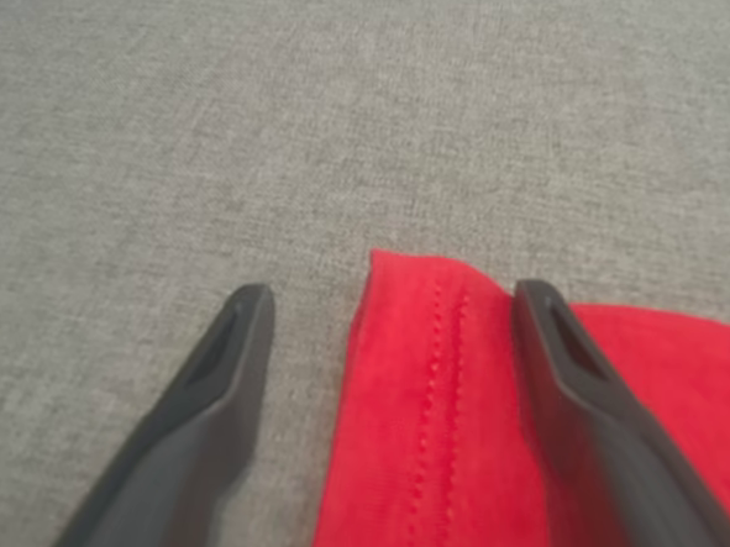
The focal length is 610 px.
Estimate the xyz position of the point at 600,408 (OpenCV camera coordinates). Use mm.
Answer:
(29, 17, 76)

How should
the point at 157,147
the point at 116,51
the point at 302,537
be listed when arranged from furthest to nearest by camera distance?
the point at 116,51
the point at 157,147
the point at 302,537

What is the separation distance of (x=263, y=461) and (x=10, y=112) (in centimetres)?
10.6

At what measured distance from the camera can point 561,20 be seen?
0.169 meters

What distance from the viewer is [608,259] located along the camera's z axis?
114 mm

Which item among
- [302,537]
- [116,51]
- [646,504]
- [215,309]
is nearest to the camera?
[646,504]

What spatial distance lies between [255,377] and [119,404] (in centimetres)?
2.6

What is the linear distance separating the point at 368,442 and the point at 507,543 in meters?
0.024

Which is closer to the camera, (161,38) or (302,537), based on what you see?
(302,537)

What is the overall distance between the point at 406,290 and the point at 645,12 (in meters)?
0.132

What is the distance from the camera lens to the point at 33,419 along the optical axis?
9.9 centimetres

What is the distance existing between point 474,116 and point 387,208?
0.036m

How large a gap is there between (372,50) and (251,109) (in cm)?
3.9

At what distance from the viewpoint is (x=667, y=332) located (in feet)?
0.333

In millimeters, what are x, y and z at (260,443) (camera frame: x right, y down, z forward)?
(-16, 26, 96)

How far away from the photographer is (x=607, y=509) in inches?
2.70

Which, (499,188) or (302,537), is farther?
(499,188)

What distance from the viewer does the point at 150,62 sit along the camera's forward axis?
6.07 inches

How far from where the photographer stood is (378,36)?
162mm

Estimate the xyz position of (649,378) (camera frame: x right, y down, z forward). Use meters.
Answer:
(0.045, 0.017, 0.096)

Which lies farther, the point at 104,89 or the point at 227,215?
the point at 104,89

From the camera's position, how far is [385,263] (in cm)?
11.3

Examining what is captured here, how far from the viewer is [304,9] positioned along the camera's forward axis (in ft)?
0.559
